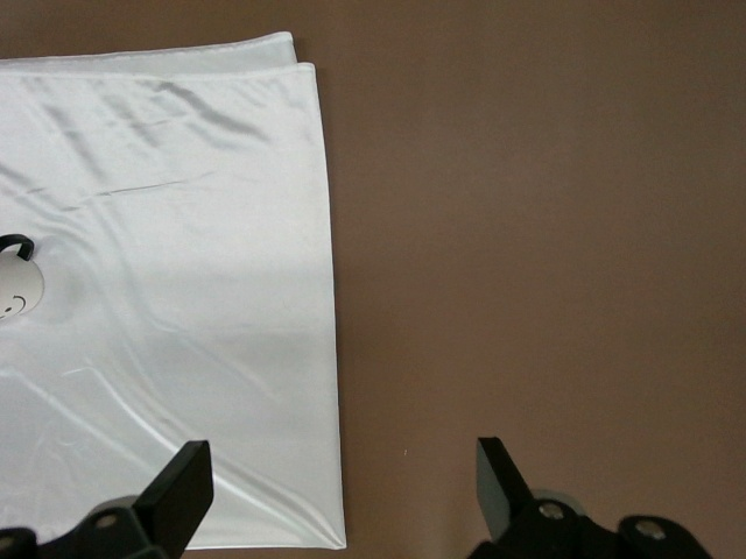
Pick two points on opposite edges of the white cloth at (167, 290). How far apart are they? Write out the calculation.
True size ≈ 39.6 cm
Endpoints: (46, 290), (332, 290)
Size in pixels = 332 − 46 = 286 px
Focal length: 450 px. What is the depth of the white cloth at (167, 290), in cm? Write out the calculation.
Distance = focal length × true size ÷ size in pixels = 450 × 39.6 ÷ 286 = 62.3 cm
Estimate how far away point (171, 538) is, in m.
0.120
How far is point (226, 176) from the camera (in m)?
0.588
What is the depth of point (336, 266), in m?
0.607
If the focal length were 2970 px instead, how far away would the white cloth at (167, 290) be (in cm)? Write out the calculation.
Distance = focal length × true size ÷ size in pixels = 2970 × 39.6 ÷ 286 = 411.2 cm
